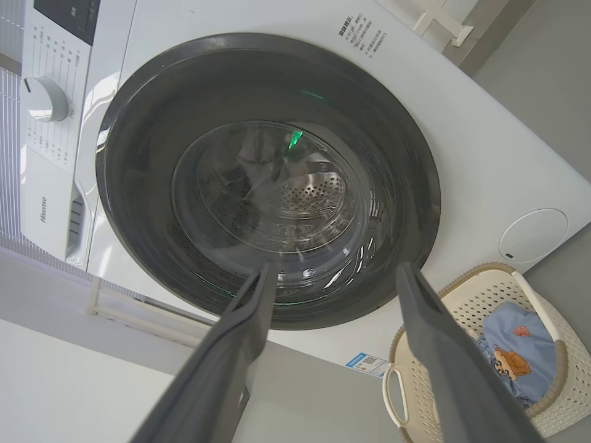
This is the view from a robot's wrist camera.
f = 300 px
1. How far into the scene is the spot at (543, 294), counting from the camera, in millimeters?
The depth is 468 mm.
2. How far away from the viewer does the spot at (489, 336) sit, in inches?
About 17.1 in from the camera.
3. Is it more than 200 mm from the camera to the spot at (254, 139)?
yes
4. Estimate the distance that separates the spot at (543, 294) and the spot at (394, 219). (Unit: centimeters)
That's roughly 30.5 cm.
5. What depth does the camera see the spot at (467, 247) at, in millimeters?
Roughly 471 mm.
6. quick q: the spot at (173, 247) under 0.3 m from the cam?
no
